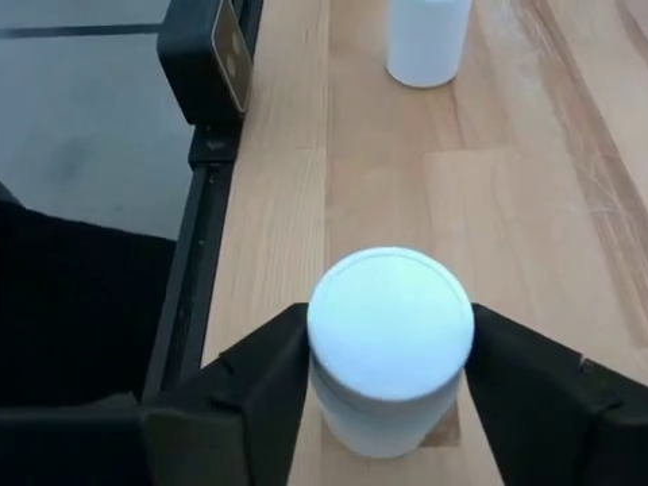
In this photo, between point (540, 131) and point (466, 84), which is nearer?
point (540, 131)

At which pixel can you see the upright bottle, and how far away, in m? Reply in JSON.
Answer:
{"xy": [389, 336], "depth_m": 0.090}

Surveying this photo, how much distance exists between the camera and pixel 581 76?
8.97 inches

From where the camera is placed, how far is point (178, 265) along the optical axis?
0.608ft

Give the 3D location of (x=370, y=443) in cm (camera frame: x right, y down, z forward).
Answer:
(1.2, 5.2, 11.1)

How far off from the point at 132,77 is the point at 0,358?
4.940 ft

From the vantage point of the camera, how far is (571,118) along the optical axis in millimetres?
212

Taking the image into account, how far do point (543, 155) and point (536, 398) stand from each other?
0.163 meters

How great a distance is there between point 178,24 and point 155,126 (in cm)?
138.3

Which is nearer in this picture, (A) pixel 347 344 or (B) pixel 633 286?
(A) pixel 347 344

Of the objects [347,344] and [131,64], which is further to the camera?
[131,64]

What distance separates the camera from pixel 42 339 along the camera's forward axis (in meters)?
0.343

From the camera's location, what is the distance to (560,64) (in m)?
0.233

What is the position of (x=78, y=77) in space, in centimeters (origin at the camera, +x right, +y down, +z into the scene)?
(-89.7, -60.6, 161.9)

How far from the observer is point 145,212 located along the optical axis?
4.124ft

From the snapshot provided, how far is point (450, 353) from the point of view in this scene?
0.288 feet

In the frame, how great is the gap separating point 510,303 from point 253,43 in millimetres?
206

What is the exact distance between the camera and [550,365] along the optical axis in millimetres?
69
